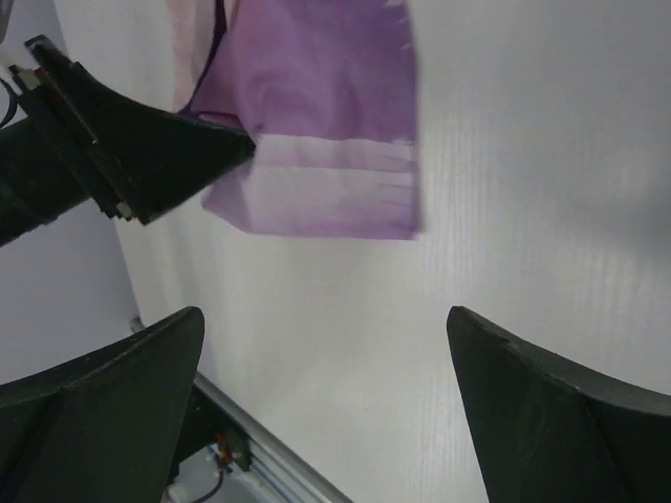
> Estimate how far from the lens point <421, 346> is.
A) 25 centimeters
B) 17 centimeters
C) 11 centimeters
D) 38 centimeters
A
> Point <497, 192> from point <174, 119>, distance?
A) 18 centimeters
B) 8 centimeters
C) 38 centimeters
A
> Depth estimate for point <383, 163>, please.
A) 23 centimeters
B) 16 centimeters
A
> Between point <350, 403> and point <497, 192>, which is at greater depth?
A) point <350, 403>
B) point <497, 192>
A
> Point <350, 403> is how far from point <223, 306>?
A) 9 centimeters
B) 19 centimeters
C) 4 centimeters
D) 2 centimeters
B
